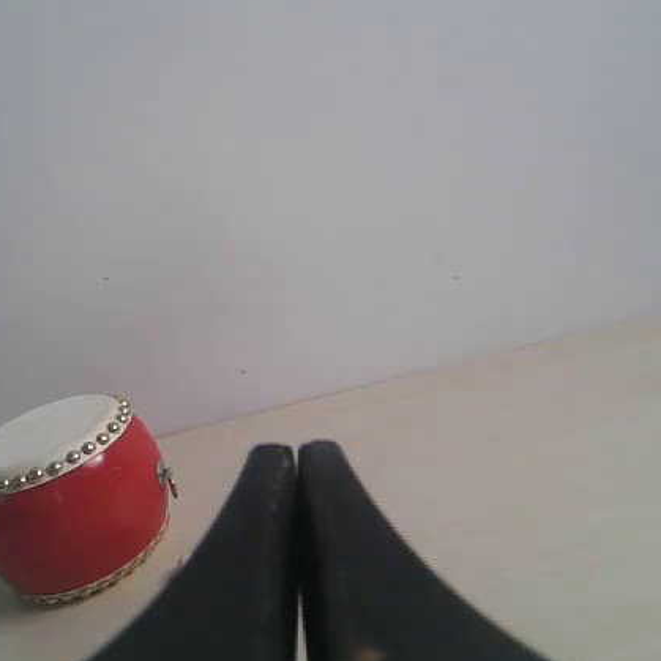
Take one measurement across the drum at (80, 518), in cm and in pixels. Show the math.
Physical size ≈ 14.2 cm
Opposite edges: (17, 416), (119, 579)
Size in the image = √((119 - 17)² + (579 - 416)²) = 192 px
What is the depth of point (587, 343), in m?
0.672
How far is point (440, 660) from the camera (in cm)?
6.4
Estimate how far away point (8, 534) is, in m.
0.507
